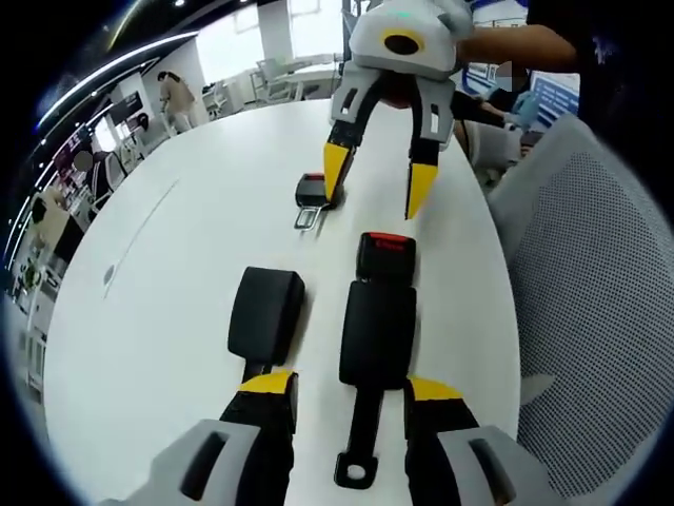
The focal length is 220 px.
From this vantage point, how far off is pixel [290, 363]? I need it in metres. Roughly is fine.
Around 0.17 metres
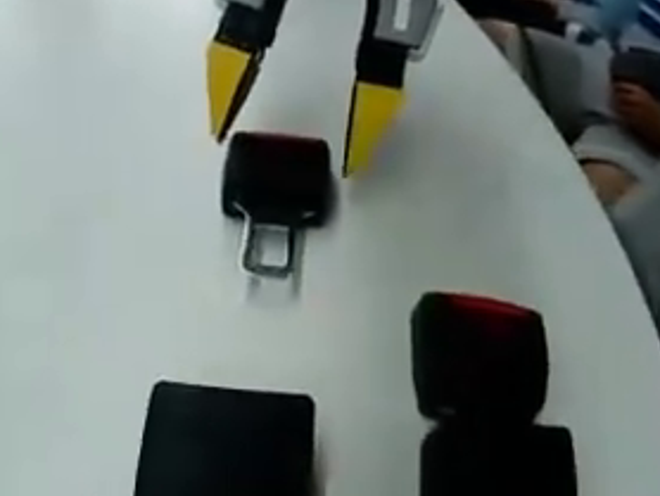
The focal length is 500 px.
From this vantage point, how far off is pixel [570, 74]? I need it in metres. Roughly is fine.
Around 1.01 metres
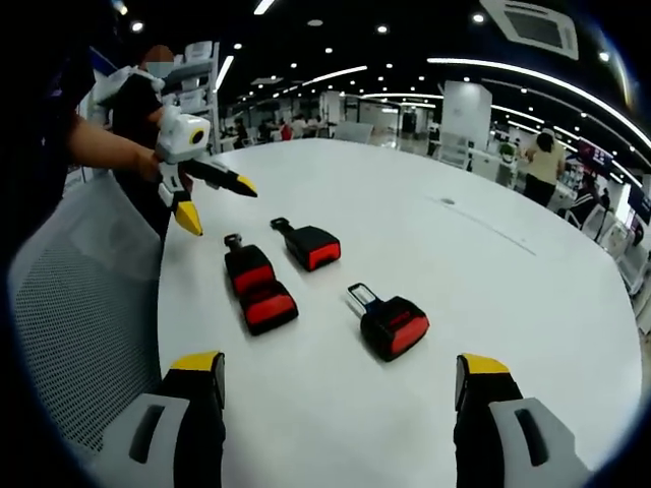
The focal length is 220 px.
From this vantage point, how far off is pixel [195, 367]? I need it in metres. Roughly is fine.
Around 0.08 metres
